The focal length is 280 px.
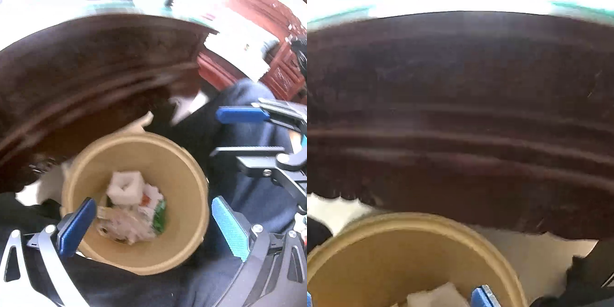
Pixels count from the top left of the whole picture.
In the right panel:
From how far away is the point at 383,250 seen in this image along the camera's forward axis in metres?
0.349

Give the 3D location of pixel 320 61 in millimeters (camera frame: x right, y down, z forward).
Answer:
(-125, -94, 234)

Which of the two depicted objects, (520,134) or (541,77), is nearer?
(541,77)

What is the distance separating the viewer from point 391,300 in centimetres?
43.3

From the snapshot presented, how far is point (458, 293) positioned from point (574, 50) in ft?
1.228

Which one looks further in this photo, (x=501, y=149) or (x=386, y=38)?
(x=501, y=149)

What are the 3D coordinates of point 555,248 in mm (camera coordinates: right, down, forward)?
(211, 188, 555)

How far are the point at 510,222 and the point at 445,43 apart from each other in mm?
211

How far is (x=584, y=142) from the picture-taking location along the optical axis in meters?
0.252

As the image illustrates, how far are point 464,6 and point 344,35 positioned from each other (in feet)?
0.330

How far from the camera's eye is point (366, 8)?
18.8 centimetres

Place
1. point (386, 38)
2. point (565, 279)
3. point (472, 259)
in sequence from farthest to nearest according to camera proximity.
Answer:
point (565, 279) → point (472, 259) → point (386, 38)

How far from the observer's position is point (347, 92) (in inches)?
10.43

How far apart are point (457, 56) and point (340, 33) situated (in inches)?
3.75

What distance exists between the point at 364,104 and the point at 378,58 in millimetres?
63

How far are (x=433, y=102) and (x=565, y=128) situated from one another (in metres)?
0.123

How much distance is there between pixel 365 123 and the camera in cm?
29.0

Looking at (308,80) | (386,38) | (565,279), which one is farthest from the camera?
(565,279)

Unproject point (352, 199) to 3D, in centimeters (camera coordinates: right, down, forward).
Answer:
(-15.0, 6.2, 36.6)

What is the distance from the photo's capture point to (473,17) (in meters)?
0.180

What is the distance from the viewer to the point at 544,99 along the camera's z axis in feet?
0.758

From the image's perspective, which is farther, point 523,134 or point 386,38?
point 523,134

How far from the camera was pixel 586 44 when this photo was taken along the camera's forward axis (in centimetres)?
17.6
